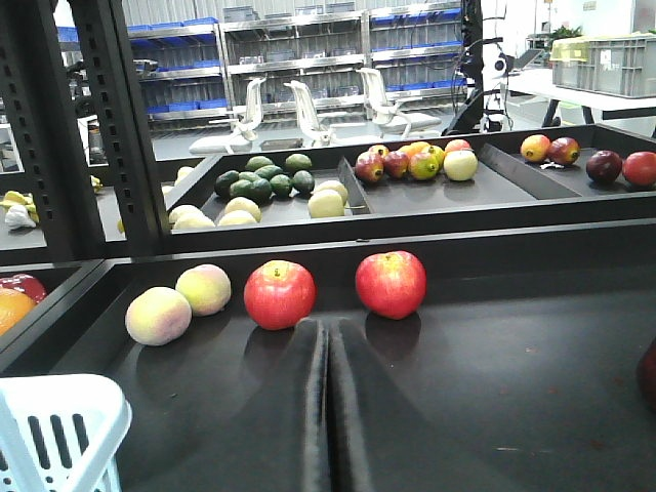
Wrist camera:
[request] Please report the distance between the lens and the point at [352, 195]. Answer in mm.
[reply] 1230
[request] in the picture how much farther away the point at [611, 174] is than the point at [223, 415]
Answer in mm.
[reply] 614
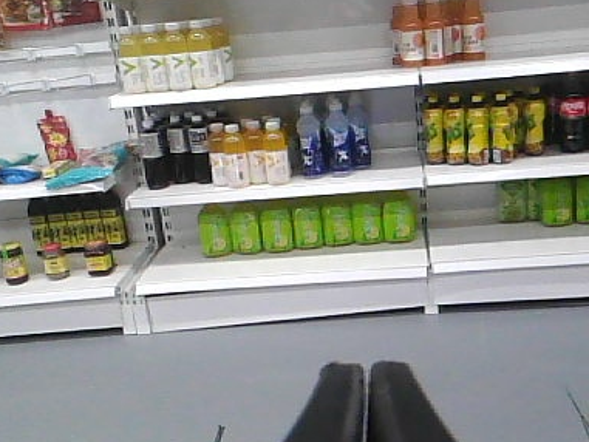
[request] Please report the distance between the lens and the point at [209, 258]. Answer in mm.
[reply] 2489
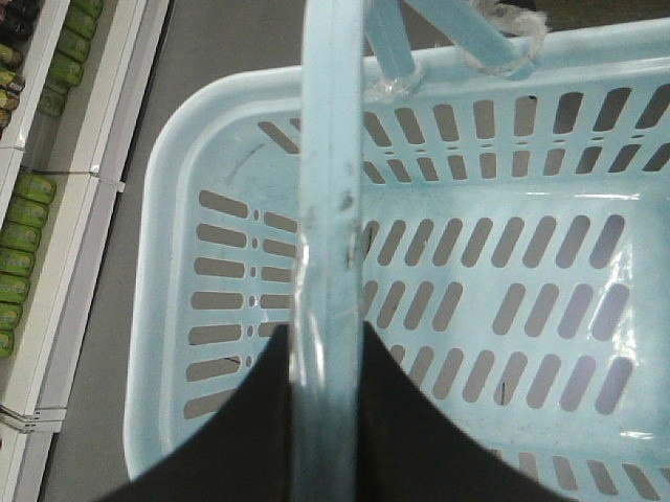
[request] Please report the distance between the lens and the point at [221, 84]. Answer in mm.
[reply] 217
